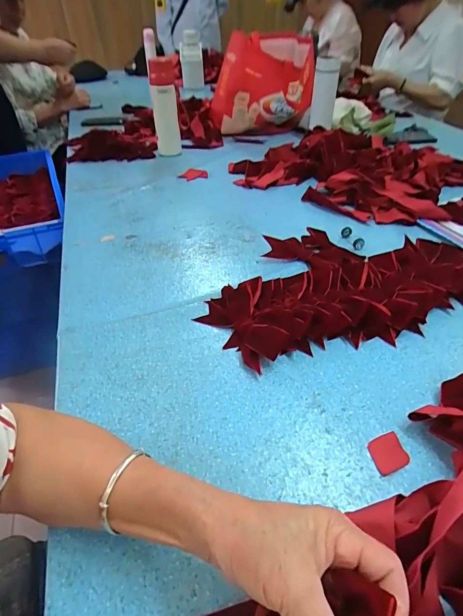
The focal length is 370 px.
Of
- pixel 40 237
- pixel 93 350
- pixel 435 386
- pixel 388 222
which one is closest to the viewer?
pixel 435 386

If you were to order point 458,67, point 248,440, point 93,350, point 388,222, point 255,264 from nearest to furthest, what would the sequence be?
1. point 248,440
2. point 93,350
3. point 255,264
4. point 388,222
5. point 458,67

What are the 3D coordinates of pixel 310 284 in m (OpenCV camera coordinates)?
(0.112, -0.034, 0.524)

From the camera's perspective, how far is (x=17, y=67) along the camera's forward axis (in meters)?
1.336

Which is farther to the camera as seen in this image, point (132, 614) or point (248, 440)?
point (248, 440)

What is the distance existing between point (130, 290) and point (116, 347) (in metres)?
0.123

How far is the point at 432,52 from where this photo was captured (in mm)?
1400

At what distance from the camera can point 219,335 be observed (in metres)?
0.487

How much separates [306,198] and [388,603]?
73.9 cm

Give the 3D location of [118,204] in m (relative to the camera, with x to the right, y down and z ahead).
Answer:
(-0.250, -0.229, 0.815)

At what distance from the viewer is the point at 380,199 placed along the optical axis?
0.743 metres

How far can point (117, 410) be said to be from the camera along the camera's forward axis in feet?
1.327

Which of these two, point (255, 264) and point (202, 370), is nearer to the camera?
point (202, 370)

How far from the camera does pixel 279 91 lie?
1.112m

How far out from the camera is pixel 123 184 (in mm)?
894

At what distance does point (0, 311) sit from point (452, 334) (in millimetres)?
1211

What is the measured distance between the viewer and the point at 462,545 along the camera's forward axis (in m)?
0.266

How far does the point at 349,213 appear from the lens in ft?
2.441

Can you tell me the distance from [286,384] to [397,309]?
18.3 cm

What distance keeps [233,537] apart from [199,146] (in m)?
1.108

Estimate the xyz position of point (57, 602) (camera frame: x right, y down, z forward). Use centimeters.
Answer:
(-13.0, 22.1, 27.5)

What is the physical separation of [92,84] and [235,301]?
2.542 m

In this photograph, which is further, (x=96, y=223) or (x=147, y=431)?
(x=96, y=223)
